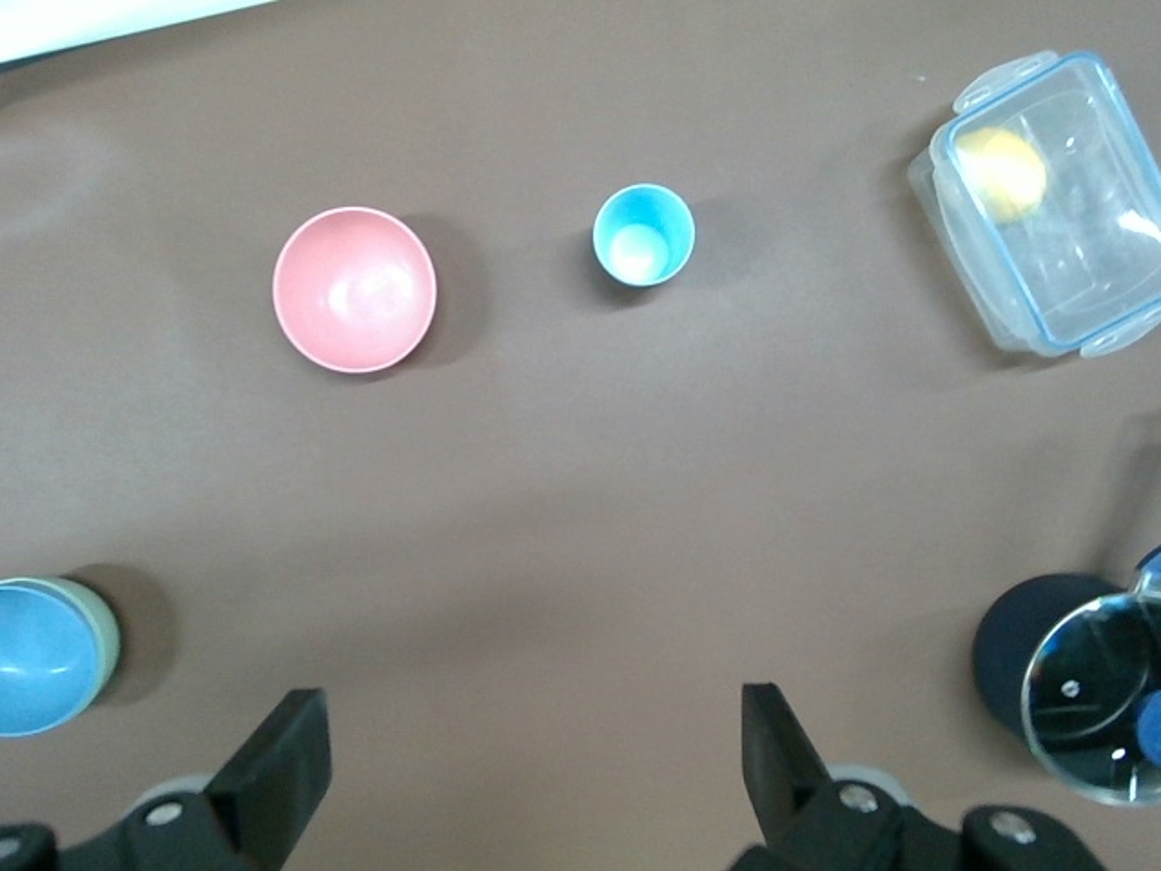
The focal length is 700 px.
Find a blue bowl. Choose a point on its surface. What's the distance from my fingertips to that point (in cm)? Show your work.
Where the fingertips would meet: at (538, 694), depth ≈ 16.4 cm
Blue bowl: at (37, 659), depth ≈ 62.5 cm
Ahead = object depth − fingertip depth = 62.5 − 16.4 = 46.1 cm
Right of the fingertips ≈ -48.1 cm
Down from the fingertips ≈ 13.9 cm
Straight-line distance = √(ahead² + right² + down²) = √(46.1² + (-48.1)² + 13.9²) = 68.1 cm
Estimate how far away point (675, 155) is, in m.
0.608
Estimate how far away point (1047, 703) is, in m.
0.571
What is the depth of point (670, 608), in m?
0.635
